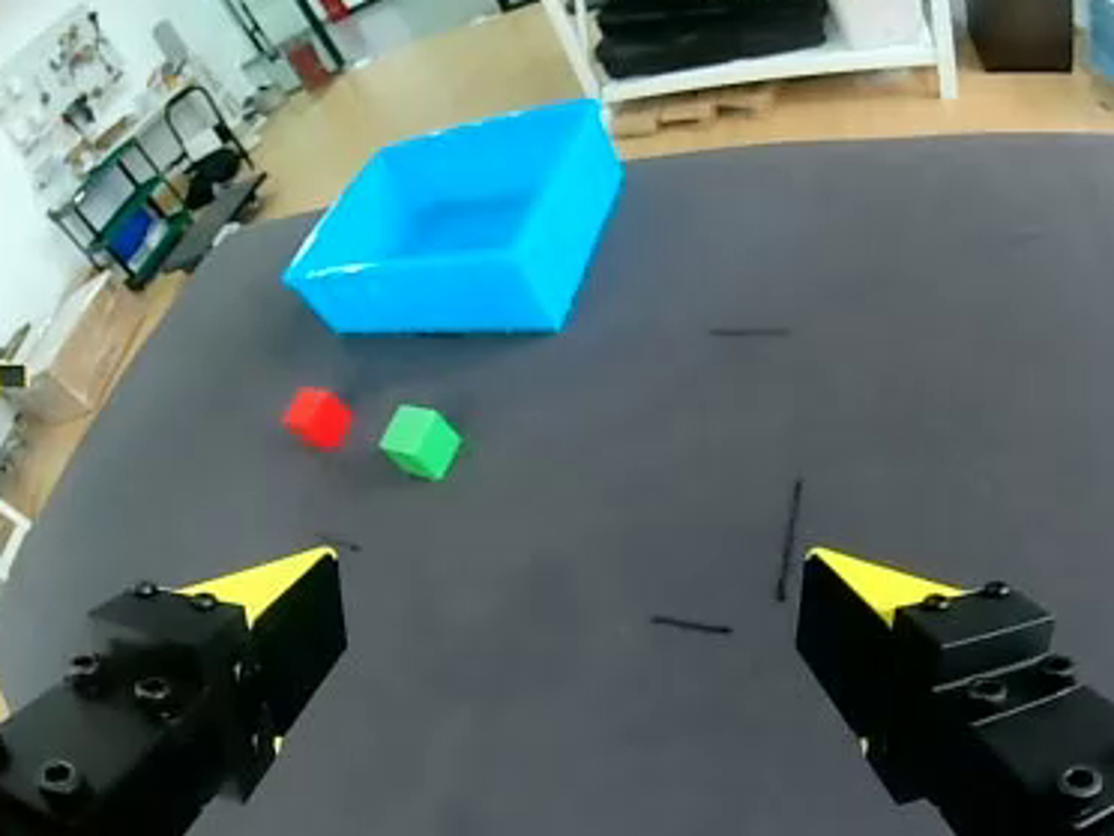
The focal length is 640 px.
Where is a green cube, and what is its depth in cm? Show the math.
Location: (420, 435)
Opposite edges: (387, 424), (457, 459)
Size in pixels = √((457 − 387)² + (459 − 424)²) = 78 px
Actual size ≈ 4.6 cm
Distance = focal length × actual size ÷ size in pixels = 640 × 4.6 ÷ 78 = 37.7 cm
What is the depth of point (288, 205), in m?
2.64
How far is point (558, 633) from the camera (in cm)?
27.3
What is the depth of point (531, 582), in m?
0.30
